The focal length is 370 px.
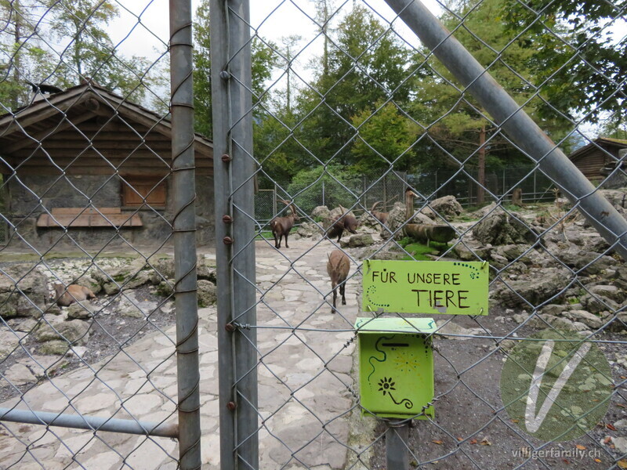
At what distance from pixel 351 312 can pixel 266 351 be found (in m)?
1.52

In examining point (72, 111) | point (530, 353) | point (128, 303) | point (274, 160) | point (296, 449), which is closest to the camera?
point (296, 449)

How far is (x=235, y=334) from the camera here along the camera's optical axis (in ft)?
3.64

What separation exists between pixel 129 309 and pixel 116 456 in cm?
296

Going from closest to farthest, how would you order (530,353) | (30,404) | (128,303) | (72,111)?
1. (30,404)
2. (530,353)
3. (128,303)
4. (72,111)

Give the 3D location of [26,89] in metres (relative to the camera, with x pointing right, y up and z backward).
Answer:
(-8.42, 4.26, -10.94)

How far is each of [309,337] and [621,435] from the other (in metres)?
2.59

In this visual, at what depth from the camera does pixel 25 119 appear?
6.35m

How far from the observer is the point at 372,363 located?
1011mm

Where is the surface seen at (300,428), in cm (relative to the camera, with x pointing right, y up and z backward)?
(-8, -123, -237)

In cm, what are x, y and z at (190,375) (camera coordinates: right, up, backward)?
(-38, -43, -114)

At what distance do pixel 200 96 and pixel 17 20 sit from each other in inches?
635

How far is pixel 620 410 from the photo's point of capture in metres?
2.42

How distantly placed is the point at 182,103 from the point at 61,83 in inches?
635

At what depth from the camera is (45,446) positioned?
2.18m

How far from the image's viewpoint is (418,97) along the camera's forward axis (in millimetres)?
17734

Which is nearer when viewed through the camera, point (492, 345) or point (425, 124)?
point (492, 345)

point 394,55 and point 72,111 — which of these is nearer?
point 72,111

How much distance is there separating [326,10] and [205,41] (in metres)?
14.3

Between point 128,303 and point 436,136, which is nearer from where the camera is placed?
point 128,303

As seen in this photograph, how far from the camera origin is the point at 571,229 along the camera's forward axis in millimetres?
7152

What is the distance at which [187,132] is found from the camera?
3.62 feet

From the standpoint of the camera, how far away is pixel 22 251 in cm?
848
